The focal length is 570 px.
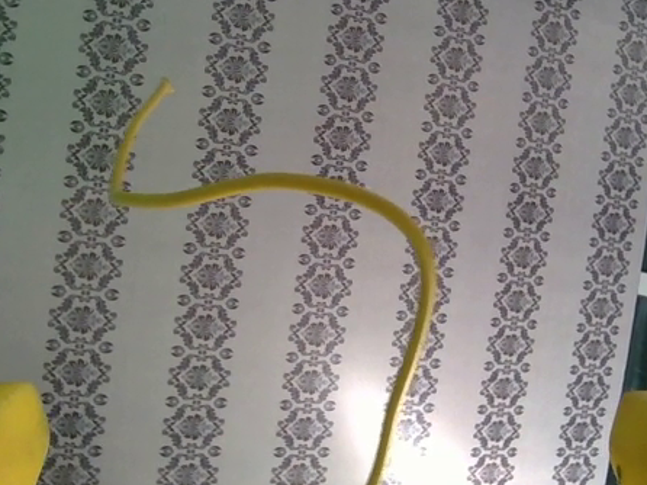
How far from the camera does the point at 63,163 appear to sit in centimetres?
60.4

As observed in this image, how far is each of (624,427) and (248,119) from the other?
59.6 cm

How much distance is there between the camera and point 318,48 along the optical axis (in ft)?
2.160

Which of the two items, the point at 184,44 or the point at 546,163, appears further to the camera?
the point at 546,163

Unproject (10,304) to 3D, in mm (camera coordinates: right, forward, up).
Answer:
(-332, 608, -65)

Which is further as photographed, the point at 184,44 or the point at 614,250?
the point at 614,250

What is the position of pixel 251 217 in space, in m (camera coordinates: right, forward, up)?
(-0.083, 0.663, 0.030)

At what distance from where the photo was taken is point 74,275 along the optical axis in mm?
621

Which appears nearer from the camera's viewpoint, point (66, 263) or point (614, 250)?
point (66, 263)

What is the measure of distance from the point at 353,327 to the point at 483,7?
43.5 cm

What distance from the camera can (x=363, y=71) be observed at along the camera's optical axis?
676 mm

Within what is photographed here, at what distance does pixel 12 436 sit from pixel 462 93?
0.699 metres

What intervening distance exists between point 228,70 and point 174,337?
30.9 centimetres

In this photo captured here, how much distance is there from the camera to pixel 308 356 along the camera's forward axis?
27.68 inches

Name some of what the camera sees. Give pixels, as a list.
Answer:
- yellow cable (422, 246)

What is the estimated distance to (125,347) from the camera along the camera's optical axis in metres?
0.645

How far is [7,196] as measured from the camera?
0.594 meters

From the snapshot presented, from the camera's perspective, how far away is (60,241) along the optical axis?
61.3cm
